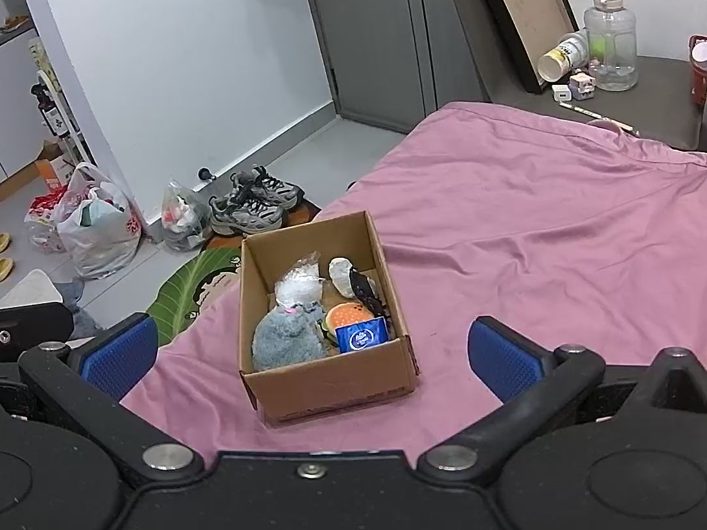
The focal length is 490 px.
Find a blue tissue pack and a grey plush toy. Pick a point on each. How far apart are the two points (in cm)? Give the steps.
Blue tissue pack: at (374, 328), depth ≈ 49.2 cm
Grey plush toy: at (288, 331), depth ≈ 45.6 cm
Gap across the image ≈ 8.9 cm
Depth gap = 49.2 - 45.6 = 3.6 cm
Total distance = √(gap across the image² + depth gap²) = √(8.9² + 3.6²) = 9.6 cm
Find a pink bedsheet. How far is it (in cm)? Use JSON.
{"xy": [623, 246], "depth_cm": 51.6}
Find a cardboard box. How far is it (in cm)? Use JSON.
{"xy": [382, 372], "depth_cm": 43.1}
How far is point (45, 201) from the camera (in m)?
1.715
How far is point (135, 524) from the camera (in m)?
0.043
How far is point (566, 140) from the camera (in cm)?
70.3
